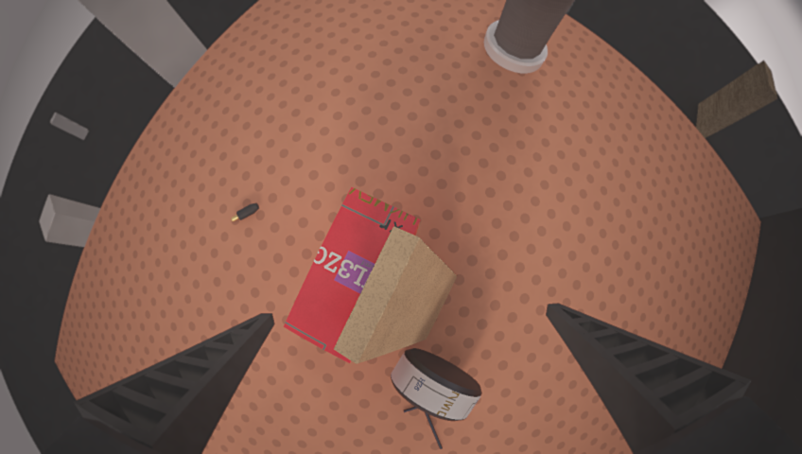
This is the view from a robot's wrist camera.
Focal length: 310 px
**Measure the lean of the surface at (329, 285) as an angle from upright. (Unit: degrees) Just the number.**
90

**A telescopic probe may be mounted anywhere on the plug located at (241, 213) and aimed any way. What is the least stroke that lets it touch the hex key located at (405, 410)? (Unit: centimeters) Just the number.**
27.9

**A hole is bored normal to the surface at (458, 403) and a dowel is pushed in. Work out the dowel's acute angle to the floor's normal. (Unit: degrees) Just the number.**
21

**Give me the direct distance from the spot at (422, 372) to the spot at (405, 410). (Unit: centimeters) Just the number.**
10.4

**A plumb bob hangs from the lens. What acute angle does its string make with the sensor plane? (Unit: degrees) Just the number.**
82

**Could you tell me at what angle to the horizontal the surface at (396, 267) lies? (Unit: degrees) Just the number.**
18

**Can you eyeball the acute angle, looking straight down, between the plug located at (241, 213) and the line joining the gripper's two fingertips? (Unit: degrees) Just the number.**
23

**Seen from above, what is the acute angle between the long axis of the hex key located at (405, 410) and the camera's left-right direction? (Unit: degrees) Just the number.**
70

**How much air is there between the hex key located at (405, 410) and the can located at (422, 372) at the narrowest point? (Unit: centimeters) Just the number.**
2.2

